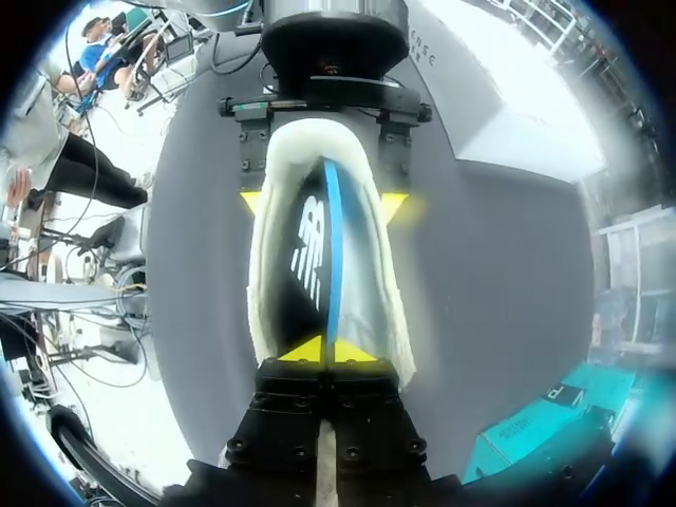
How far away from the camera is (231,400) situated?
182 mm

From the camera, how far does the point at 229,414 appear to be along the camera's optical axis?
18.0cm

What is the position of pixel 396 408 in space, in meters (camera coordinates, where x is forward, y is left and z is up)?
(0.063, -0.023, -0.055)

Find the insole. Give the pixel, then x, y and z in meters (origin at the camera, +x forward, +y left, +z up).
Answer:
(307, 255), at (0.128, 0.013, 0.000)

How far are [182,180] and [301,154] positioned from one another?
20.2cm

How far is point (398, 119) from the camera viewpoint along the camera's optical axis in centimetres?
12.2

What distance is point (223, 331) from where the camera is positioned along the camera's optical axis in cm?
19.0

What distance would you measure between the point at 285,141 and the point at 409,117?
89 mm

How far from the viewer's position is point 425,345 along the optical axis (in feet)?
0.606

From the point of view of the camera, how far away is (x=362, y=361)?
0.086 m

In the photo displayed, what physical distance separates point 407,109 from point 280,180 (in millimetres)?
95

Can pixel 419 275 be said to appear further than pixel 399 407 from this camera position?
Yes

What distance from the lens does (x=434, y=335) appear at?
186 mm

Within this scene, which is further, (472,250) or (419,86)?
(419,86)

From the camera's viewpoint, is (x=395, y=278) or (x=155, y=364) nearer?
(x=395, y=278)

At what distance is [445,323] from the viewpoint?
186 millimetres

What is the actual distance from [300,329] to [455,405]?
0.202 meters

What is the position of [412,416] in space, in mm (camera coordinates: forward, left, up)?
(176, -85, -169)
